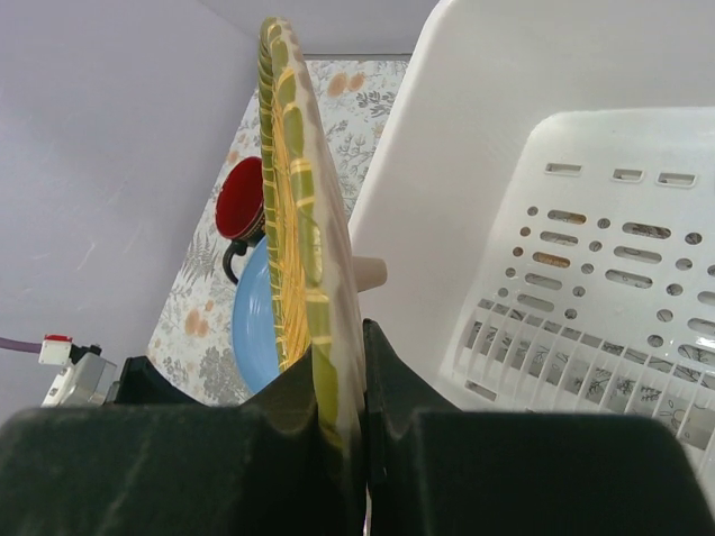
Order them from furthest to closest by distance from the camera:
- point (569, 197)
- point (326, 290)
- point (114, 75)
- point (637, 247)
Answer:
point (114, 75) > point (569, 197) > point (637, 247) > point (326, 290)

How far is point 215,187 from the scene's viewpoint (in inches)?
32.18

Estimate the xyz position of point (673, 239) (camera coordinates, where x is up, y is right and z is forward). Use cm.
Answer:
(1.9, 21.8, 30.1)

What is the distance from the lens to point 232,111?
833 mm

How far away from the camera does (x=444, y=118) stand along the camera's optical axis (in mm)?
324

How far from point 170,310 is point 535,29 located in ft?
2.41

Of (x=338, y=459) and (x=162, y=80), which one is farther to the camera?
(x=162, y=80)

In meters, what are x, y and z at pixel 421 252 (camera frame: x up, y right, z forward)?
(0.012, 0.049, 0.344)

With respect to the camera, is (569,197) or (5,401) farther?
(5,401)

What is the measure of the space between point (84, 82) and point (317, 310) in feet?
2.58

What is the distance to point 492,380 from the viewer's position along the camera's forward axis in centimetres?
35.9

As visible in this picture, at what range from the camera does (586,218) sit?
1.128 feet

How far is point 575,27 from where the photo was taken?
11.27 inches

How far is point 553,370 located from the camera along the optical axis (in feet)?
1.08

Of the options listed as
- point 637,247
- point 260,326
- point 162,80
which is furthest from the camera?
point 162,80

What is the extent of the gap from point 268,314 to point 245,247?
0.09 meters

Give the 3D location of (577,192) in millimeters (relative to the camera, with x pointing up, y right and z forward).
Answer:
(60, 176, 353)

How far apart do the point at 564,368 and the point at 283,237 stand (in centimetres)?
23.9

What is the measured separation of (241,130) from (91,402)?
1.972 feet

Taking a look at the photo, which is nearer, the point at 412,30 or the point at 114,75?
the point at 412,30

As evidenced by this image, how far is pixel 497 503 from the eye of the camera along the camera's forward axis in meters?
0.03

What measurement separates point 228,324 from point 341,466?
2.065 ft

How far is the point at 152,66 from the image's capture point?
0.72 metres
